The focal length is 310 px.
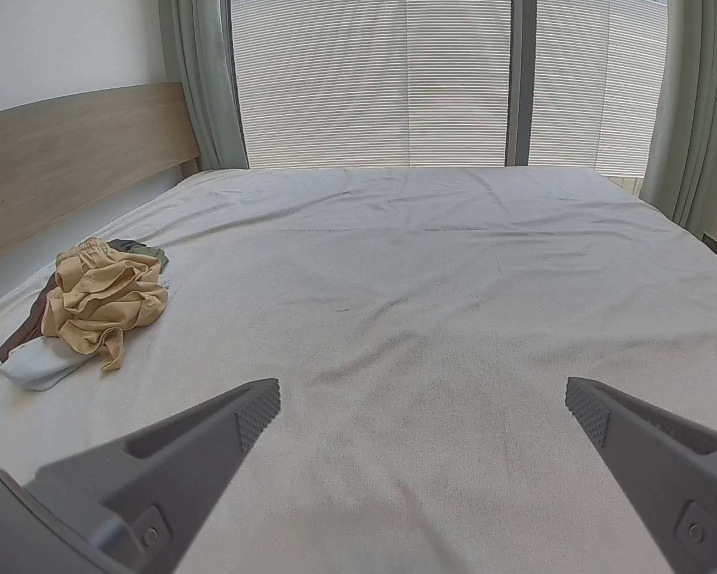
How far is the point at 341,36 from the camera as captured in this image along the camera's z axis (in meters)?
1.160

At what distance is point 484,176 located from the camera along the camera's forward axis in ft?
3.547

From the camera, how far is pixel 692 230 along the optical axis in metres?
0.982

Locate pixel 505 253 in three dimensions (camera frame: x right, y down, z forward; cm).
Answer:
(31.4, -6.5, 61.6)

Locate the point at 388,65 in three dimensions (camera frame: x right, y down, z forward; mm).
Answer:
(101, -1002, 1195)

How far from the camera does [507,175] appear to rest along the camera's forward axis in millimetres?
1072

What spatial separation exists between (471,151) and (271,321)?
126.4 cm

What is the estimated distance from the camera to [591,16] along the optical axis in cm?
76.8

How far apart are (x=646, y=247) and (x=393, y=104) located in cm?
120.6

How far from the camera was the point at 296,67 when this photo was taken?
4.197 feet

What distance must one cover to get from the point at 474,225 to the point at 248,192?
2.773ft

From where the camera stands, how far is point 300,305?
0.566 metres

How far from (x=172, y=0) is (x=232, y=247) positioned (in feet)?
4.510

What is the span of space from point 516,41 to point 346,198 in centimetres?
102.2

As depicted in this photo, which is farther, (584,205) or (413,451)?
(584,205)

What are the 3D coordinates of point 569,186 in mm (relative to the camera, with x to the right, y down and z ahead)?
(769, -351, 929)

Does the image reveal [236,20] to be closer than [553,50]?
No

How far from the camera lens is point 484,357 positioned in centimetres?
40.2

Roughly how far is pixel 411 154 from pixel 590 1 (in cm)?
112.9

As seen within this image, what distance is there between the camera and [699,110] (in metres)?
0.709

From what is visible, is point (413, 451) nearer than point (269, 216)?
Yes
